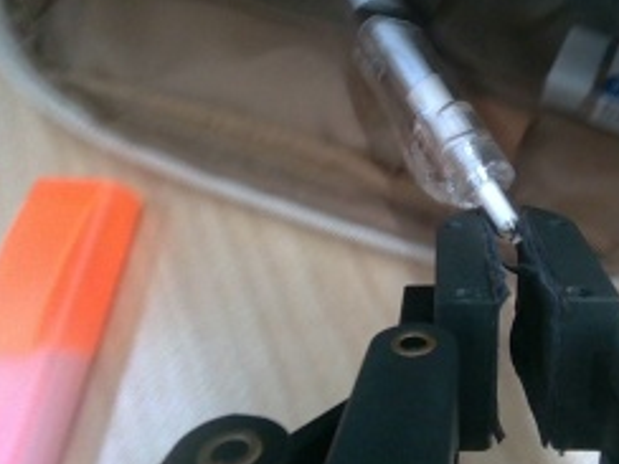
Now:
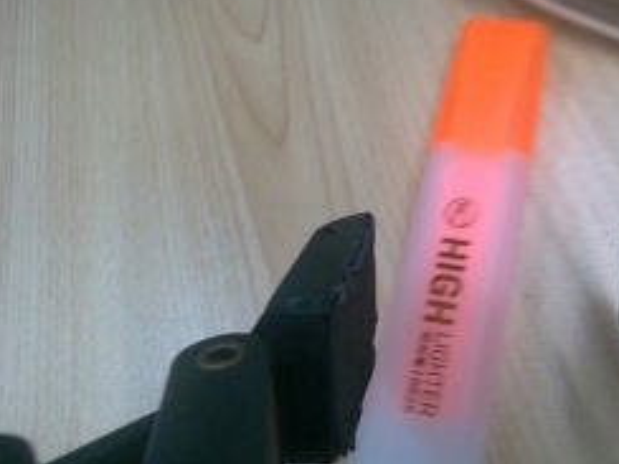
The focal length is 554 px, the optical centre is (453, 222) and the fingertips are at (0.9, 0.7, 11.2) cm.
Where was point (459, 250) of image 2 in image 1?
out of view
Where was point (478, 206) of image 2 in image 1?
out of view
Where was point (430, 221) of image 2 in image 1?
out of view
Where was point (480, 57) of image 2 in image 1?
[38, 230]
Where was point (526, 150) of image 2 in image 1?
[65, 340]
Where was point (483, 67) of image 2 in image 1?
[35, 243]
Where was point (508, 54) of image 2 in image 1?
[71, 224]
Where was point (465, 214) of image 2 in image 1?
out of view
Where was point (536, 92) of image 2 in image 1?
[121, 253]
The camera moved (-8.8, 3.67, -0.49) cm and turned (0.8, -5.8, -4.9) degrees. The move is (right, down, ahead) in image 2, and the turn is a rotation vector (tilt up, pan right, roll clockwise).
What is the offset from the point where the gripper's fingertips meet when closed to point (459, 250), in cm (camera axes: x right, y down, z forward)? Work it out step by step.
Match in image 1: out of view, so can't triangulate
Depth: about 11.8 cm
Right of the camera = (x - centre x) * depth / focal length = (459 - 453) * 11.8 / 554 = 0.1 cm
Down from the camera = (y - centre y) * depth / focal length = (250 - 222) * 11.8 / 554 = 0.6 cm
Offset = (right, down, depth) - fingertips = (0.1, 0.6, 11.8) - (0.9, 0.7, 11.2) = (-0.8, -0.1, 0.6) cm
Would closing now pinch that exact spot? maybe
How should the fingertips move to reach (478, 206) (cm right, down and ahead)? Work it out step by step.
Match in image 1: out of view, so can't triangulate
Depth: about 12.2 cm
Right of the camera = (x - centre x) * depth / focal length = (478 - 453) * 12.2 / 554 = 0.6 cm
Down from the camera = (y - centre y) * depth / focal length = (206 - 222) * 12.2 / 554 = -0.4 cm
Offset = (right, down, depth) - fingertips = (0.6, -0.4, 12.2) - (0.9, 0.7, 11.2) = (-0.3, -1.1, 1.0) cm
Would closing now pinch that exact spot? maybe
